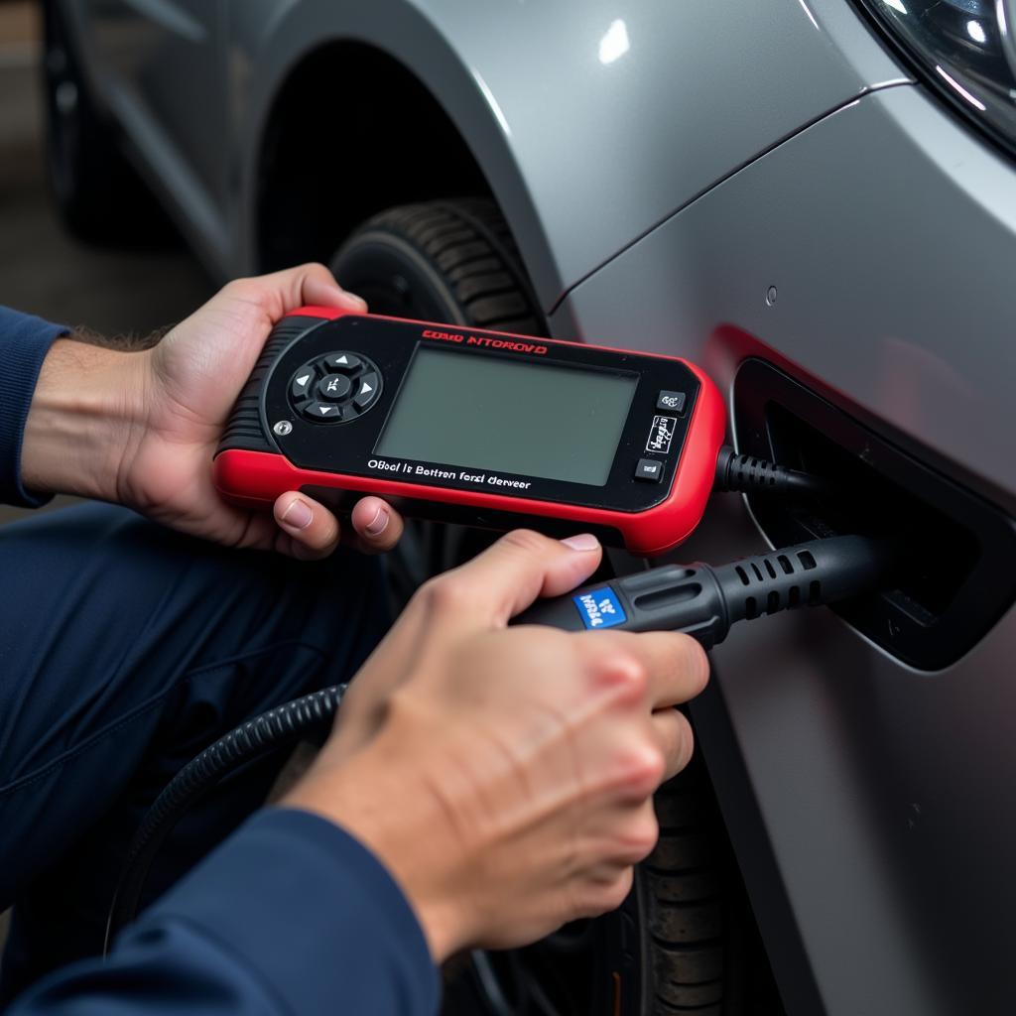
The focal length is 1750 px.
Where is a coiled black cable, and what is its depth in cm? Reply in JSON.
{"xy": [205, 780], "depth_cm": 65.5}
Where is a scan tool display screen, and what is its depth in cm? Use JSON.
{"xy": [509, 417], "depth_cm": 69.8}
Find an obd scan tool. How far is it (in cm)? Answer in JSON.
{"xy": [503, 477], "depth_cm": 67.5}
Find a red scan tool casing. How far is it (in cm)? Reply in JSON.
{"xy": [458, 502], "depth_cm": 67.8}
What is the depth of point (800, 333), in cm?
62.8
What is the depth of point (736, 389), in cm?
67.1
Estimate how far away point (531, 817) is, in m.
0.551
